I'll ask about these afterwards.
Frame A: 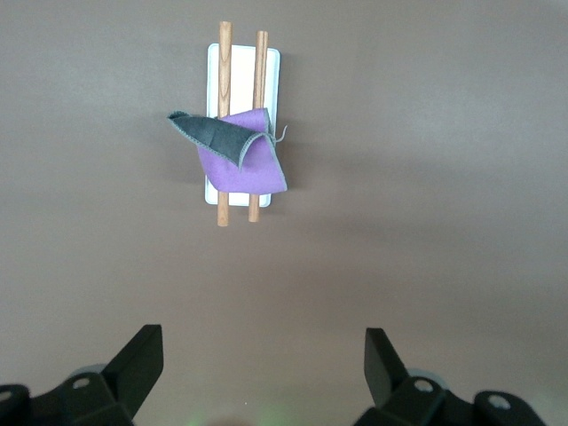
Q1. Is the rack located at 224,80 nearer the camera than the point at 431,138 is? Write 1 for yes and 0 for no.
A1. 1

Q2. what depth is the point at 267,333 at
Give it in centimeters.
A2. 63.1 cm.

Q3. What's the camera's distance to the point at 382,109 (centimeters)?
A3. 54.5 cm.

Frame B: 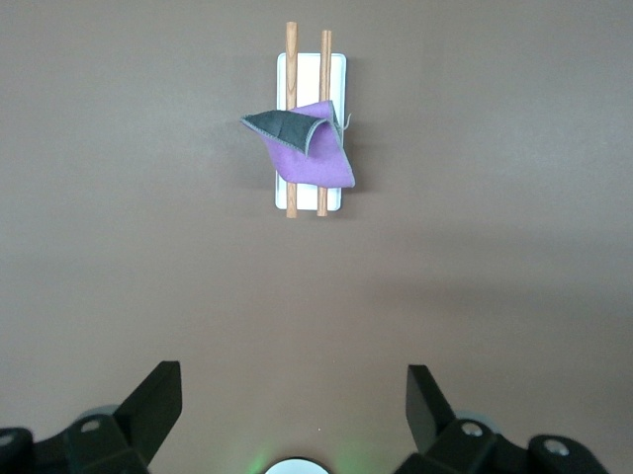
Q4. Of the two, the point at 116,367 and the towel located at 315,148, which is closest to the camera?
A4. The towel located at 315,148.

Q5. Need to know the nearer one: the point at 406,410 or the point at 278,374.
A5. The point at 406,410.

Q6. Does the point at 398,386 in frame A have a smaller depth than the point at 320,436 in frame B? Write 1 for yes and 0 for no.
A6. 1

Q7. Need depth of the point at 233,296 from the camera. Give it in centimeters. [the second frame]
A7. 66.0 cm.

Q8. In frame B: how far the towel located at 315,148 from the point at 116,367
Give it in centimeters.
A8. 54.7 cm.

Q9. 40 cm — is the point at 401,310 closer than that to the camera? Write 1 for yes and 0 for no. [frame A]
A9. 0

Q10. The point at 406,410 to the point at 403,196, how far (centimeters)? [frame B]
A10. 48.6 cm.

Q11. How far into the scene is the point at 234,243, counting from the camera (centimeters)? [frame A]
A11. 58.4 cm.

